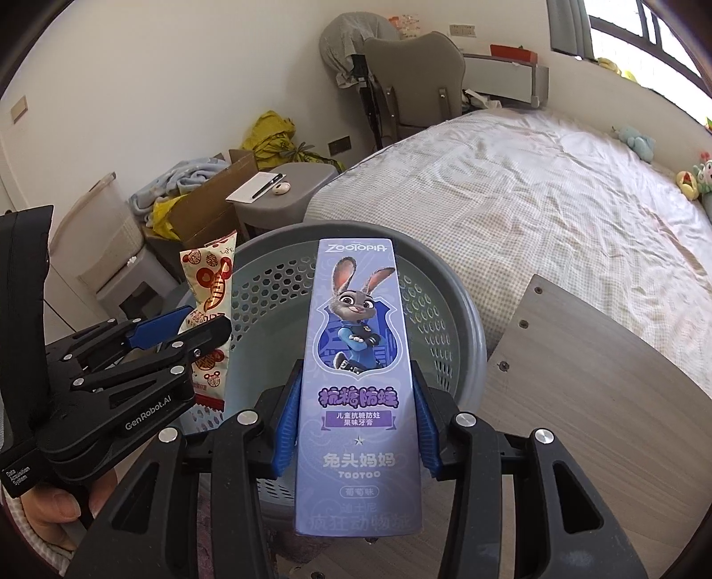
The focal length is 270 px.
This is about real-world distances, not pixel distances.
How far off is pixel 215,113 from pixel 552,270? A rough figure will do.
132 cm.
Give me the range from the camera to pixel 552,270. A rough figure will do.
33 cm.
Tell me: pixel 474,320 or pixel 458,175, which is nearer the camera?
Pixel 474,320.
